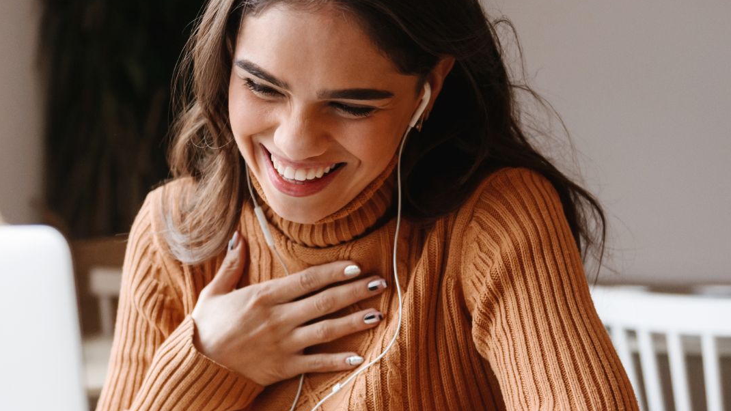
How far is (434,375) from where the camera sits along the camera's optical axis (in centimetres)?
108

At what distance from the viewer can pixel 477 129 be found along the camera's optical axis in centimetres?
112

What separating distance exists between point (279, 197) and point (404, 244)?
14 cm

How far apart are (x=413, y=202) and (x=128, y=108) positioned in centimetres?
234

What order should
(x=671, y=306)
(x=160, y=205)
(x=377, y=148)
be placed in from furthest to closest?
(x=671, y=306) → (x=160, y=205) → (x=377, y=148)

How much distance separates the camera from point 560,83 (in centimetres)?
363

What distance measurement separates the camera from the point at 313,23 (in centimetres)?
97

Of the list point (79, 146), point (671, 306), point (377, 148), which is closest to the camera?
point (377, 148)

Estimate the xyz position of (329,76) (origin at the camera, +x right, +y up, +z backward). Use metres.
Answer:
(-0.03, 0.12, -0.97)

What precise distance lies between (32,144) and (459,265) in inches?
93.4

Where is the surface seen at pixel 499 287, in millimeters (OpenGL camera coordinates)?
(123, -75, -994)

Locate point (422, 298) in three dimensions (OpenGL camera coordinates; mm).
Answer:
(56, -93, -1065)

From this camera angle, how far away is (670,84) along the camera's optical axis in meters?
3.55

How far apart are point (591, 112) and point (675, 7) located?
0.42 m

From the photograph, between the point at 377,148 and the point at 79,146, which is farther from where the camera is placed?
the point at 79,146

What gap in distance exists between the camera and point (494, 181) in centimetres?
107

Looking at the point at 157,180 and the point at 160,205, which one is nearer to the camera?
the point at 160,205

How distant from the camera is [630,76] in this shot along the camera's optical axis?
3.58 m

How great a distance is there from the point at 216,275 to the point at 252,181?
0.11m

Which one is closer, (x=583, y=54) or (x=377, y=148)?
(x=377, y=148)

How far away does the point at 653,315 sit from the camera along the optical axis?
2121 millimetres

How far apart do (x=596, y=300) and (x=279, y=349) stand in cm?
135

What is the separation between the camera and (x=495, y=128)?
1.12 m
